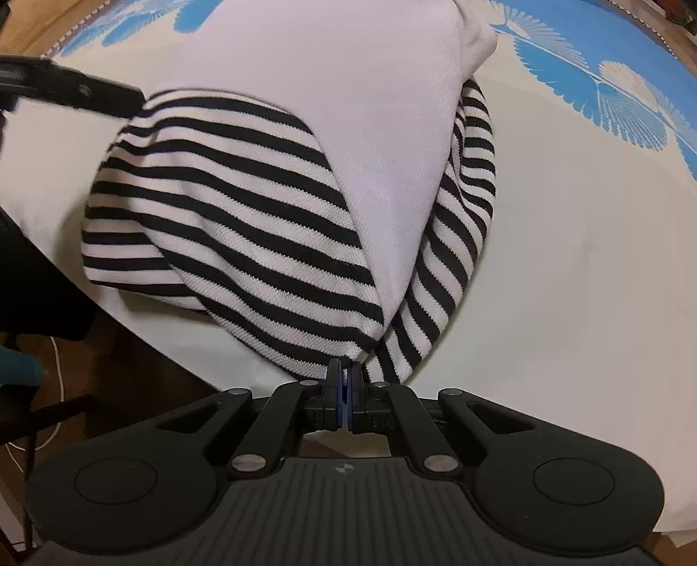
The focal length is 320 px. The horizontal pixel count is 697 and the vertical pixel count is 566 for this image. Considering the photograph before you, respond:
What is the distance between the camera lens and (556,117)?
264mm

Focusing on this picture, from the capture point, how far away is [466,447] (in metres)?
0.070

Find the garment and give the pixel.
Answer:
(244, 209)

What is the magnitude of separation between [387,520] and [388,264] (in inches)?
5.42

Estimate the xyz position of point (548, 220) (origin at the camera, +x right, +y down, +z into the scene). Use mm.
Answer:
(166, -61, 227)

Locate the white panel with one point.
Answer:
[384,144]

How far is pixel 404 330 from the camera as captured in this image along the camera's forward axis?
0.184 meters

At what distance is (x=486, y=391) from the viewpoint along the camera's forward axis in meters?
0.196

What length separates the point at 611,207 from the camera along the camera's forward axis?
0.229 meters

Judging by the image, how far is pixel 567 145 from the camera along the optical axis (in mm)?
252

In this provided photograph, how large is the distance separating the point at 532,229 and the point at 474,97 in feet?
0.371

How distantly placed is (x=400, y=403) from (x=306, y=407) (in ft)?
0.092

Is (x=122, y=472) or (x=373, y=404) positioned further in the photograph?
(x=373, y=404)

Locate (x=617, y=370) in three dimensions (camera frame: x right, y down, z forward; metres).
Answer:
(0.214, 0.061, 0.187)

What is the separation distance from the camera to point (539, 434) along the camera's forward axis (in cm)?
6.1

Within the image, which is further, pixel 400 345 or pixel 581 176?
pixel 581 176

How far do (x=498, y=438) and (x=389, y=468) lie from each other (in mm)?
27

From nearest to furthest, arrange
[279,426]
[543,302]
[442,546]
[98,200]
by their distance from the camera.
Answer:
[442,546], [279,426], [98,200], [543,302]

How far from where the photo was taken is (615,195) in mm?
233
